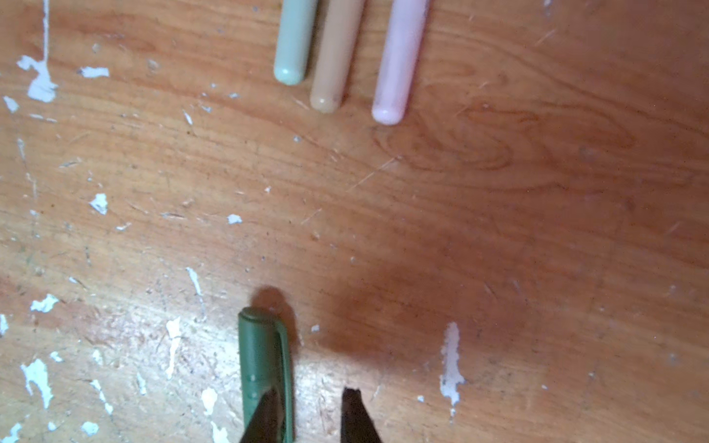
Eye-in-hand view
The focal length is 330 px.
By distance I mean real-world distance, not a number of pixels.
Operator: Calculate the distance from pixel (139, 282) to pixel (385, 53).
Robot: Roughly 11.4 centimetres in a straight line.
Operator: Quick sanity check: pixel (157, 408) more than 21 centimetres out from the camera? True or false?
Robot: false
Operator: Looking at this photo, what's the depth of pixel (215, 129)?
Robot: Close to 10.9 centimetres.
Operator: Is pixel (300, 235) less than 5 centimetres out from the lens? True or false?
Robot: false
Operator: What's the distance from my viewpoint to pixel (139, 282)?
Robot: 11.3 centimetres from the camera.
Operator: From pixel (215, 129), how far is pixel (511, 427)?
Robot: That's roughly 14.6 centimetres.
